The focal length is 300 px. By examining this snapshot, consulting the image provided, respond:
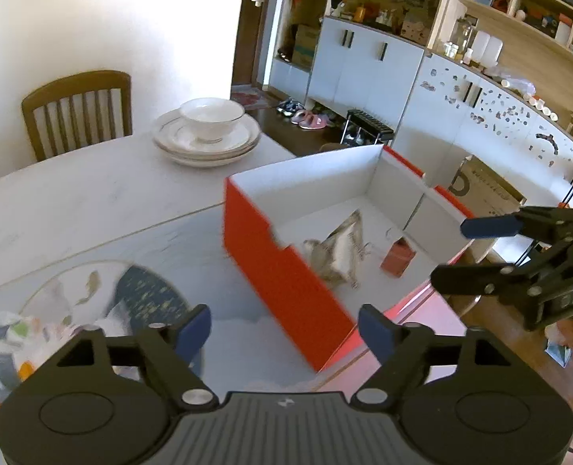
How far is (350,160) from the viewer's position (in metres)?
0.41

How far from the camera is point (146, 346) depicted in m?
0.08

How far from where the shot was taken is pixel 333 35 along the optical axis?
196.6 centimetres

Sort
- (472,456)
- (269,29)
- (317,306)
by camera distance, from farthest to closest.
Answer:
(269,29), (317,306), (472,456)

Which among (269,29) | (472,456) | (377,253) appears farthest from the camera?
(269,29)

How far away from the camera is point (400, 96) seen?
5.740ft

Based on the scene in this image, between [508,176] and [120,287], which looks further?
[508,176]

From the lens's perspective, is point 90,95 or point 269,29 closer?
point 90,95

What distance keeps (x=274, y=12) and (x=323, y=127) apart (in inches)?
51.60

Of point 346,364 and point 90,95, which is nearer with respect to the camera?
point 346,364

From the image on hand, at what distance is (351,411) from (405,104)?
2.06m

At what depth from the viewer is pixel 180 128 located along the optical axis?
0.49 meters

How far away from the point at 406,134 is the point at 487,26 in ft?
3.38

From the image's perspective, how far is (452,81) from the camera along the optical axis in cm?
141.2

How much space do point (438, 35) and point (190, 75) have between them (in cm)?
152.0

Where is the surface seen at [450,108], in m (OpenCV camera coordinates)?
(0.999, -0.764, 1.495)

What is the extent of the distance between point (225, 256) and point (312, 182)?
0.15 m

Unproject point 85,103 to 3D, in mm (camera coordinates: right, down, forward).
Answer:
(-741, -481, 833)

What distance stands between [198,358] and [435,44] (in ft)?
6.72

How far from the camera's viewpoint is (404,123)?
5.921 feet

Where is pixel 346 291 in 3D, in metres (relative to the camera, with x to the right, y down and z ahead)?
(0.073, 0.072, 0.350)

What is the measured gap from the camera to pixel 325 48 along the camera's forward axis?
2.09 metres

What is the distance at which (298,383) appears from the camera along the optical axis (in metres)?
0.26
